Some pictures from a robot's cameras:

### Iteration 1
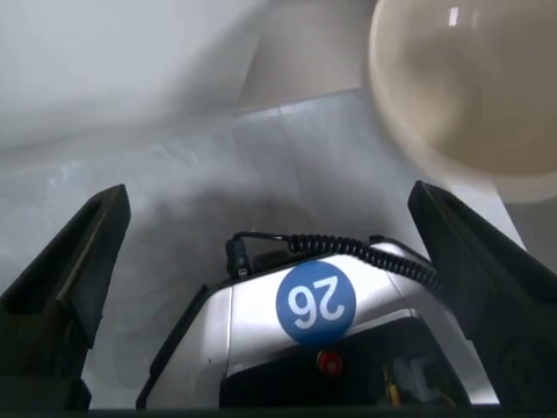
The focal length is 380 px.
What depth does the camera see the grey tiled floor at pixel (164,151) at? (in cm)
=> approx. 65.1cm
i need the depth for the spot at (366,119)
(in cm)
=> approx. 75.9cm
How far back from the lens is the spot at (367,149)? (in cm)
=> approx. 76.0cm
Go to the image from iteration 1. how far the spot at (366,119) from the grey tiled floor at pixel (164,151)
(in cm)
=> approx. 39.1cm

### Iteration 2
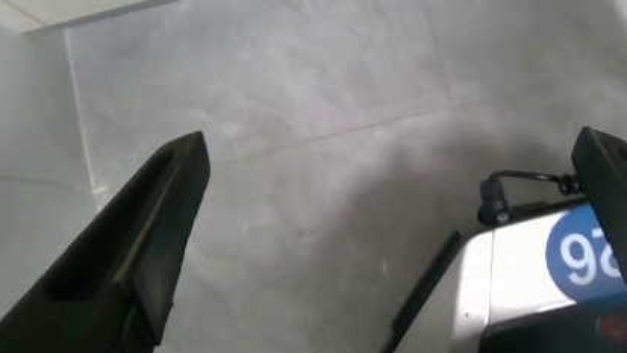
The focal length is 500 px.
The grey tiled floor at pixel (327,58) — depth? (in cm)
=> approx. 77.2cm
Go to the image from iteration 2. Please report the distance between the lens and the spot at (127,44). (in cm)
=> approx. 80.5cm

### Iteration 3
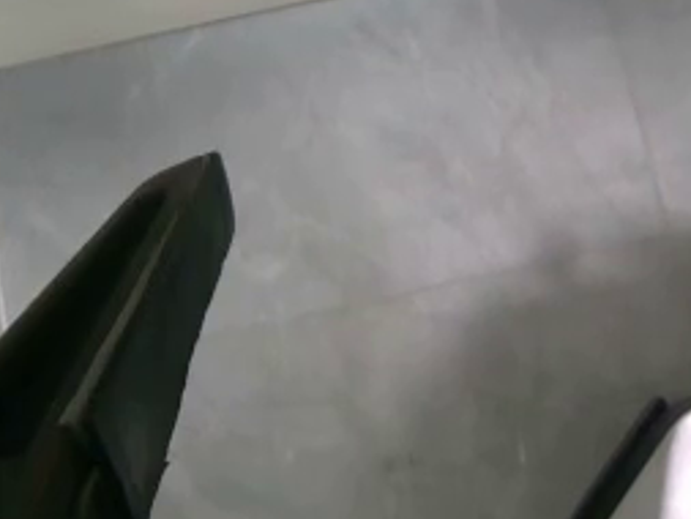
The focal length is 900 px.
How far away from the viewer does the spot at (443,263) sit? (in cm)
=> approx. 75.6cm
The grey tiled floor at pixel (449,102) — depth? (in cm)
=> approx. 77.1cm

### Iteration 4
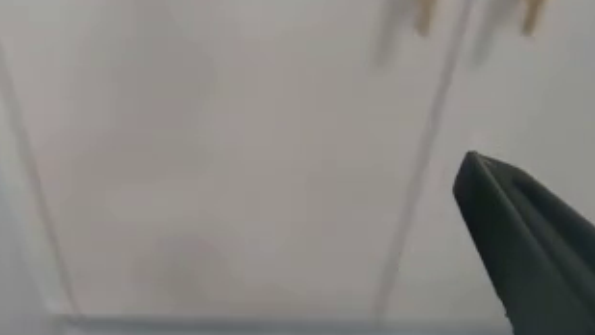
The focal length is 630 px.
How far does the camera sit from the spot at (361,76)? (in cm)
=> approx. 54.7cm

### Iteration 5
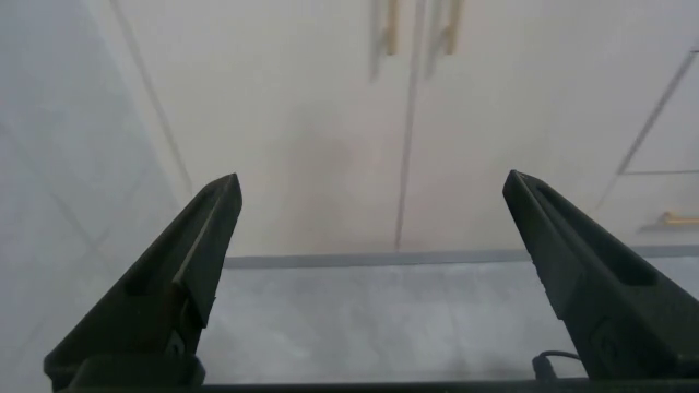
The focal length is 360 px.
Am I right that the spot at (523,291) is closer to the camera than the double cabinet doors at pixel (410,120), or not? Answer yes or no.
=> no
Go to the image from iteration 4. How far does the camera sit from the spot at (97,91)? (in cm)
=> approx. 53.5cm
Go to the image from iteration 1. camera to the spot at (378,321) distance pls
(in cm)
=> approx. 47.6cm
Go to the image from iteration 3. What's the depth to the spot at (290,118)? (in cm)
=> approx. 79.1cm
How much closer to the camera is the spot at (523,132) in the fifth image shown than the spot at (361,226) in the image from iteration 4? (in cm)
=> 9.8cm
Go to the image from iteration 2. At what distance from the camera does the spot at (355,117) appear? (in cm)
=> approx. 75.9cm
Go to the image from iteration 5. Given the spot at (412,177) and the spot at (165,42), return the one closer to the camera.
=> the spot at (165,42)
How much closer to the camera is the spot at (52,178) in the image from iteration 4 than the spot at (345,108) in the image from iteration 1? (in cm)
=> 15.5cm
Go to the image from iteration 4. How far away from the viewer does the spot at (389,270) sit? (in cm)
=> approx. 73.0cm
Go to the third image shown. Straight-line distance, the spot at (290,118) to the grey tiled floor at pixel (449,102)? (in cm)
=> approx. 13.8cm
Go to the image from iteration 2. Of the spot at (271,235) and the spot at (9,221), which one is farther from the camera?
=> the spot at (271,235)
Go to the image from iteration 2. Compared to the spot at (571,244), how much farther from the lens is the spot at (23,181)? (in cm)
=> approx. 18.2cm
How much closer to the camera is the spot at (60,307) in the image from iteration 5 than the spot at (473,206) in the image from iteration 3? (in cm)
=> 31.7cm
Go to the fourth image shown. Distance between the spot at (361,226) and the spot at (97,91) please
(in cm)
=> approx. 30.5cm
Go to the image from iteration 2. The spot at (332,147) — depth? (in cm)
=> approx. 75.8cm
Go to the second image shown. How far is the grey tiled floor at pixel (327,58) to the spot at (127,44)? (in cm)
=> approx. 31.6cm
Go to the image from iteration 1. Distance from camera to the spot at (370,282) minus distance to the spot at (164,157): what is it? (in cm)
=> approx. -17.7cm
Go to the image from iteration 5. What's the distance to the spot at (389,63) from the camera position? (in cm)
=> approx. 49.5cm
